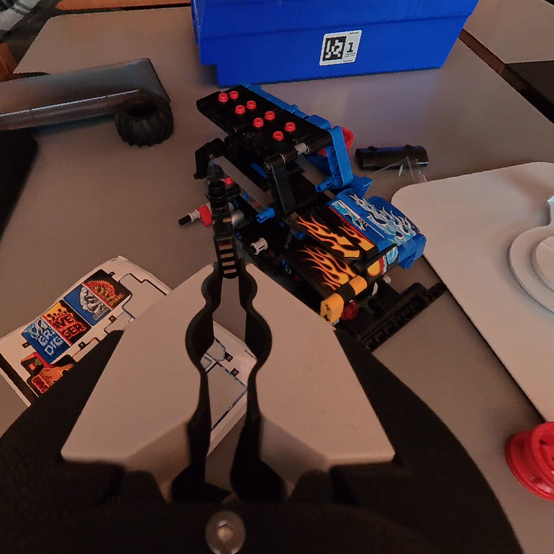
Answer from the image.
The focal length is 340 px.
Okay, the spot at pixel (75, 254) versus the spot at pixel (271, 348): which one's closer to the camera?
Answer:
The spot at pixel (271, 348)
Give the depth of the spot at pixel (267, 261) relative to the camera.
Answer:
About 21.7 centimetres
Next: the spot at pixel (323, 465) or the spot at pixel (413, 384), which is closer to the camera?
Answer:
The spot at pixel (323, 465)
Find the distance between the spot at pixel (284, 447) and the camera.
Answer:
About 6.7 centimetres
